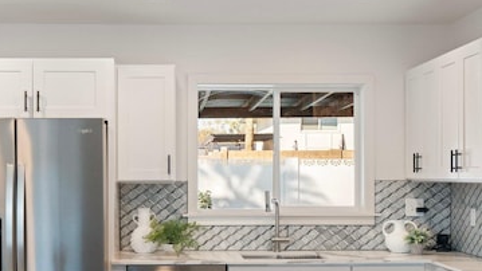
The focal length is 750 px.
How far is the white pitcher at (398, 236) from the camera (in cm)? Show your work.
Edges: (382, 226), (415, 226)
True size ≈ 22.8 cm
Size in pixels = 415 − 382 = 33 px
Distance from the camera = focal length × true size / size in pixels = 750 × 22.8 / 33 = 518.2 cm
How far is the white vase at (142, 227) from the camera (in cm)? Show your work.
Edges: (140, 207), (144, 254)
True size ≈ 31.8 cm
Size in pixels = √((144 − 140)² + (254 − 207)²) = 47 px
Distance from the camera = focal length × true size / size in pixels = 750 × 31.8 / 47 = 507.4 cm
